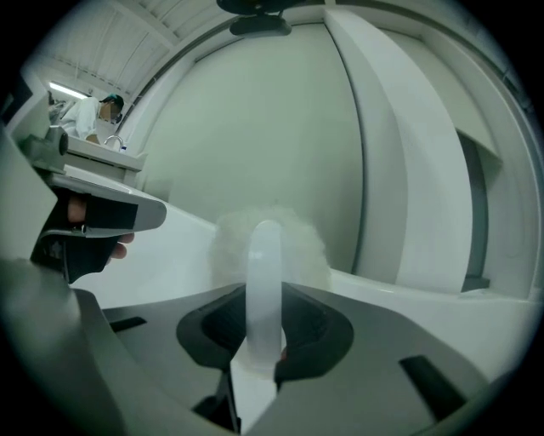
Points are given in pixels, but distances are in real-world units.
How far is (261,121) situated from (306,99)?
0.207m

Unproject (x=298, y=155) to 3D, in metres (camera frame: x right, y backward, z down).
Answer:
(0.084, -0.382, -0.198)

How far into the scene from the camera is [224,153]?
45.2 centimetres

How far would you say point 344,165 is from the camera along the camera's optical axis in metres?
0.346

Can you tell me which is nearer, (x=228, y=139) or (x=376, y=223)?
(x=376, y=223)

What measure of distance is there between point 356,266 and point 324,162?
1.060 feet

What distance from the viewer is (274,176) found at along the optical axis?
394 millimetres

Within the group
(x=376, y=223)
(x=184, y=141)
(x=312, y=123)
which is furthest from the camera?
(x=184, y=141)

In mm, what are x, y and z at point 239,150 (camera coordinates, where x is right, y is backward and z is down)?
(-124, -438, -249)

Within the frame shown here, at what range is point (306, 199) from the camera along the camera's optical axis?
14.38 inches

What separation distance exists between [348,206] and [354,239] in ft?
0.314

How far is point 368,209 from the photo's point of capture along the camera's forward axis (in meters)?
0.302

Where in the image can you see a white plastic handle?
(263, 272)

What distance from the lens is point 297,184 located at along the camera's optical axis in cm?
37.5

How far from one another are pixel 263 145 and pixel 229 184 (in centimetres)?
18.1

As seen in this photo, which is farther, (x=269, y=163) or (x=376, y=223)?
(x=269, y=163)

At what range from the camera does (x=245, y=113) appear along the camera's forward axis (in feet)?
1.502

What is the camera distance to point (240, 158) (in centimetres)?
43.1
